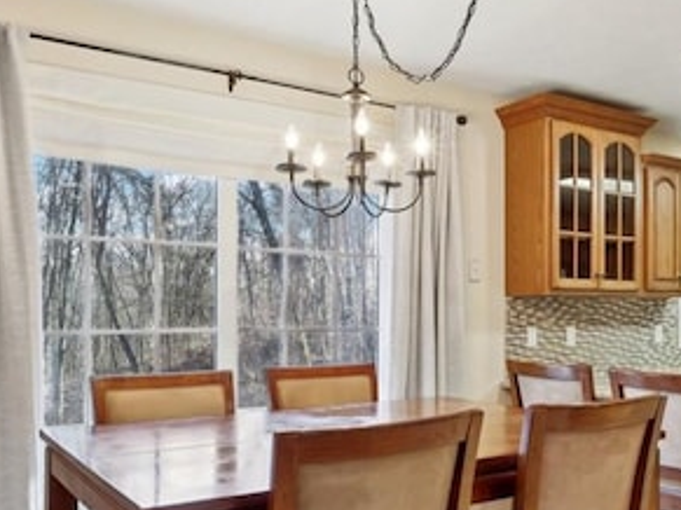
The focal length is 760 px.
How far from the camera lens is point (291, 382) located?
2858mm

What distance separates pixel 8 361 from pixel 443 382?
74.5 inches

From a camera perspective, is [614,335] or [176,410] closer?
[176,410]

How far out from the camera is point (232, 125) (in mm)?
3297

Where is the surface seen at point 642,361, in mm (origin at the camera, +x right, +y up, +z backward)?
(1909, -672, -4578)

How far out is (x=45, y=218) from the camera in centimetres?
304

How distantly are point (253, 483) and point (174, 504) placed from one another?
7.8 inches

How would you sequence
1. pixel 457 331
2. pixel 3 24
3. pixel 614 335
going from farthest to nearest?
1. pixel 614 335
2. pixel 457 331
3. pixel 3 24

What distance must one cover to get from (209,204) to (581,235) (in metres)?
1.93

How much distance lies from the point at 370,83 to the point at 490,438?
213 centimetres

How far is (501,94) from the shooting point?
4011mm

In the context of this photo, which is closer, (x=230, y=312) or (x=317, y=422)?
(x=317, y=422)

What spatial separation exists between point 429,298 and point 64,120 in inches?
67.8

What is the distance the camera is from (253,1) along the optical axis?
117 inches

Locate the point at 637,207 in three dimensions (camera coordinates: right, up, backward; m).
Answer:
(1.69, 0.27, -4.19)

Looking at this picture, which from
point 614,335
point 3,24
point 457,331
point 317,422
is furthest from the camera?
point 614,335

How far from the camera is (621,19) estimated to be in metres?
2.98

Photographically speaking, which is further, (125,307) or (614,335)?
(614,335)

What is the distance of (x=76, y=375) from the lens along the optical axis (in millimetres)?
3018

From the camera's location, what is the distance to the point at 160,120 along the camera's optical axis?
3.15 metres

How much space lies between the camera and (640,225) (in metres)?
4.19

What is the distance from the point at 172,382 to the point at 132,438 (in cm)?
54

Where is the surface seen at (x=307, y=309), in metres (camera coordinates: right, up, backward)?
(-0.14, -0.26, -3.52)
